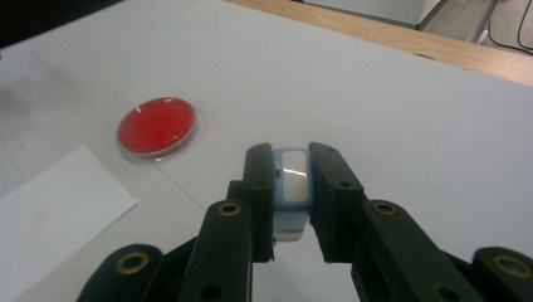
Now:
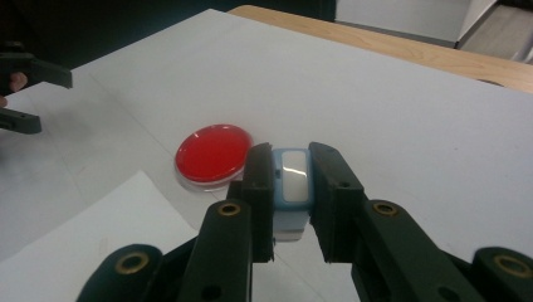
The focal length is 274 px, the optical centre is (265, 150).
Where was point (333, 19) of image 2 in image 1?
[301, 0]
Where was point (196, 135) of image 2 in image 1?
[138, 108]
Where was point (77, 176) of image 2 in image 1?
[14, 153]
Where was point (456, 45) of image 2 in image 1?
[417, 28]
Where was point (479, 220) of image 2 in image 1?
[396, 177]
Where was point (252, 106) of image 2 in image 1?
[199, 80]
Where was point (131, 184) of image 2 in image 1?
[72, 158]
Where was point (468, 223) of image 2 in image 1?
[386, 180]
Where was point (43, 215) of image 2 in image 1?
out of view
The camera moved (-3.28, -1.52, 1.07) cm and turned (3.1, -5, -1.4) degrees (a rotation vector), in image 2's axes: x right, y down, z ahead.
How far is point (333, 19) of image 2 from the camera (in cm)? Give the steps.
In image 1: (301, 0)
Lens distortion: small
Without the rotation = (301, 0) rotated by (-3.1, 5, 1.4) degrees = (328, 18)
Shift in x = 328 − 333 = -5 px, too small to triangulate
Estimated depth ≈ 172.6 cm
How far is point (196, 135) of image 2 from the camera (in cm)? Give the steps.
In image 1: (138, 108)
Lens distortion: small
Without the rotation = (138, 108) rotated by (-3.1, 5, 1.4) degrees = (168, 122)
Shift in x = 168 − 196 = -28 px
Pixels from centre = 168 − 265 = -97 px
Depth = (focal length × move right − pixels from centre × move ahead) / shift = (274 × (-3.28) − (-97) × 1.07) / (-28) = (-898.72 − (-103.79)) / (-28) = -794.93 / (-28) = 28.4 cm
